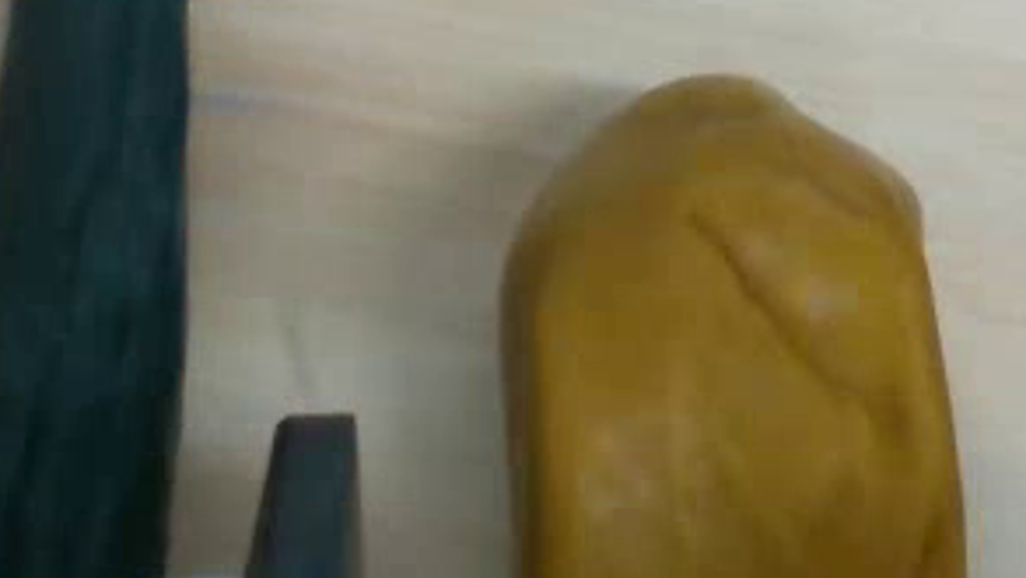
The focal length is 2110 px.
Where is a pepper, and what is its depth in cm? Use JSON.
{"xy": [740, 443], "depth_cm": 21.4}
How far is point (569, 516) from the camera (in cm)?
21.5
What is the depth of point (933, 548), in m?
0.214
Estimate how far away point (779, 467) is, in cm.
21.3
